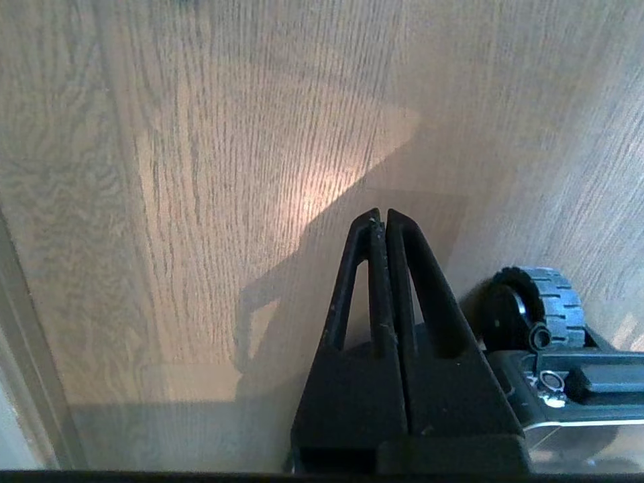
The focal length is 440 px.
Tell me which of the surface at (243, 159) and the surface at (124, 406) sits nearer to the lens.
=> the surface at (243, 159)
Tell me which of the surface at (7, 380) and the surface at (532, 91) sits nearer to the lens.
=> the surface at (532, 91)
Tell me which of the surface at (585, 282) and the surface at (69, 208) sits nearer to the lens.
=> the surface at (69, 208)
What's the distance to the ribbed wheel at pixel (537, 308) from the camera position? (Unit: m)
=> 0.483 metres.
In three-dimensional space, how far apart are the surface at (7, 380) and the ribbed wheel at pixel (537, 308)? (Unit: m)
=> roughly 0.614 metres
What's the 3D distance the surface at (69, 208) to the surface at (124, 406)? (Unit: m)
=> I'd say 0.339 metres.
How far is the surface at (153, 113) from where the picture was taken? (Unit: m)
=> About 0.433 metres from the camera.
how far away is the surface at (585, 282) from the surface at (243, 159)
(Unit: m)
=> ~0.510 metres
